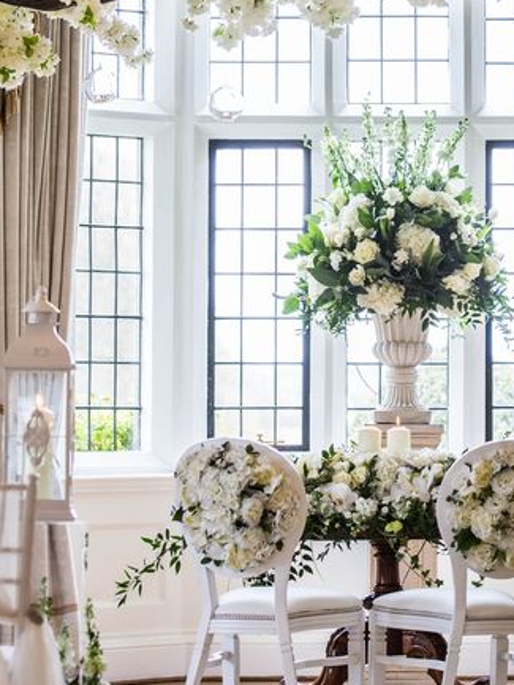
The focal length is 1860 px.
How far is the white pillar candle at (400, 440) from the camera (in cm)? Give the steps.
Edges: (397, 417), (398, 458)
Real size: about 17.6 cm
Size in the image = sqrt((398 - 397)^2 + (458 - 417)^2) = 41 px
Depth = focal length * real size / size in the image = 1860 * 17.6 / 41 = 798.4 cm
